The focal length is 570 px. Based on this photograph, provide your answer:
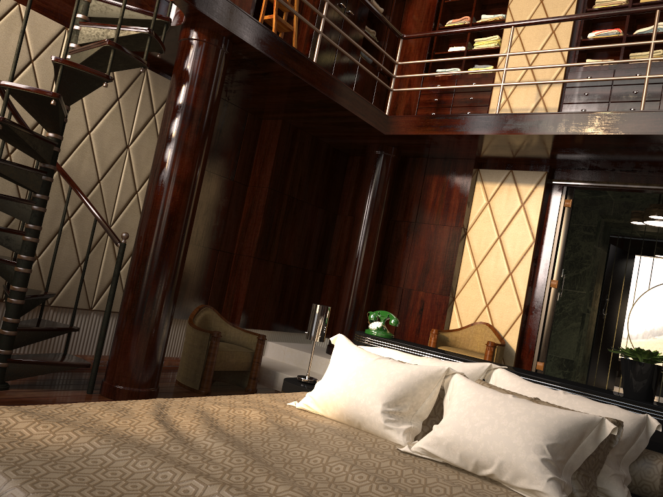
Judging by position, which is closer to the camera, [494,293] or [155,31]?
[155,31]

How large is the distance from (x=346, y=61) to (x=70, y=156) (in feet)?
8.63

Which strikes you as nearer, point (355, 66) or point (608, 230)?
point (355, 66)

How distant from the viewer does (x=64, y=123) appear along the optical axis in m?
3.10

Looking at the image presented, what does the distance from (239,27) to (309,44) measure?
156cm

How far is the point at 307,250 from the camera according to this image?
5.45 m

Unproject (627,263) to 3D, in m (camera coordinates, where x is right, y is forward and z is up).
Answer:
(3.10, 6.01, -0.15)

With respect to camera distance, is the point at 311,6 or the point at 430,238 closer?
the point at 311,6

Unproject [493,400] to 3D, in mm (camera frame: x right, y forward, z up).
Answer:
(504, 1792, -474)

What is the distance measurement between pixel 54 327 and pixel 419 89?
3258mm

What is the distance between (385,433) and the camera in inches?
74.9

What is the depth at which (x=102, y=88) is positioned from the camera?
12.7ft

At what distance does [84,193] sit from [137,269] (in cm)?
92

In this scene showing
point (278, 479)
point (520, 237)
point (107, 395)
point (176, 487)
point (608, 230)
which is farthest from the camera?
point (608, 230)

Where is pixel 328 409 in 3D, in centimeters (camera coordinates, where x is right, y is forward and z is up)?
(-1, 206, -58)

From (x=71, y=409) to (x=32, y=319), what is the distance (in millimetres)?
2077

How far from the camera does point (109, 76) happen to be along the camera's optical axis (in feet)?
9.29

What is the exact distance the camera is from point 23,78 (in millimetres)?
3458

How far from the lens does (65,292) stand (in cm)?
382

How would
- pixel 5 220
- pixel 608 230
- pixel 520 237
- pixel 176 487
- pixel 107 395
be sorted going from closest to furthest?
pixel 176 487 < pixel 107 395 < pixel 5 220 < pixel 520 237 < pixel 608 230

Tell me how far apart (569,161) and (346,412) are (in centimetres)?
337

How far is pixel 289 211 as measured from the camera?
5.18m

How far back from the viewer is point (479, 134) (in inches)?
170
